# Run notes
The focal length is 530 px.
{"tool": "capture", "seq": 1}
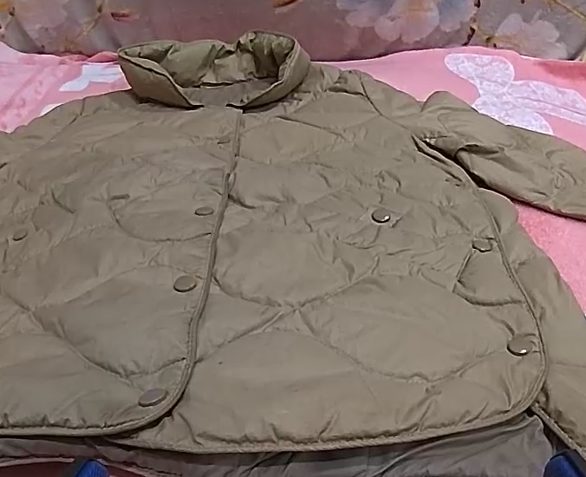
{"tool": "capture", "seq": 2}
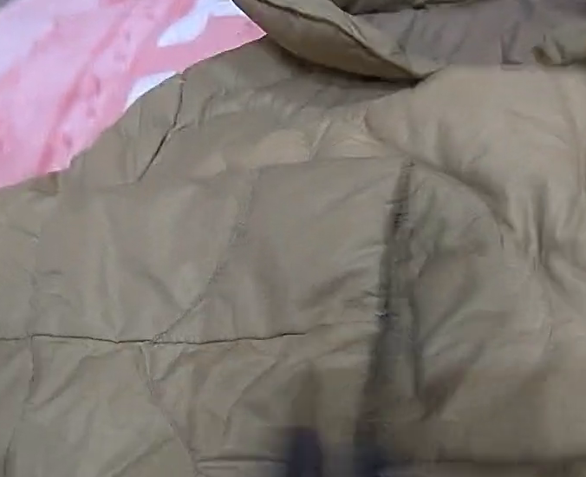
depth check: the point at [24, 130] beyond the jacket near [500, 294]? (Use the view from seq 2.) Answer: Yes
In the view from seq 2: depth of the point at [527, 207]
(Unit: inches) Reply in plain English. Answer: It's about 6.4in away.
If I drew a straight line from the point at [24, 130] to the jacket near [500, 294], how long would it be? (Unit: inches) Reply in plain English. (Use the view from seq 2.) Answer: ~15.3in
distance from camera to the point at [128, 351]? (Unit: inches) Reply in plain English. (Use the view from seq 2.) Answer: The depth is 6.0in.
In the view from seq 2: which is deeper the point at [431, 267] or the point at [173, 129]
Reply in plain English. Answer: The point at [173, 129] is more distant.
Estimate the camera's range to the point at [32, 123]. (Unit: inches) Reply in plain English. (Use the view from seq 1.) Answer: Somewhere near 23.5in.
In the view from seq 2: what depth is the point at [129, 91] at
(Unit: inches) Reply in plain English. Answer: Its depth is about 15.8in.
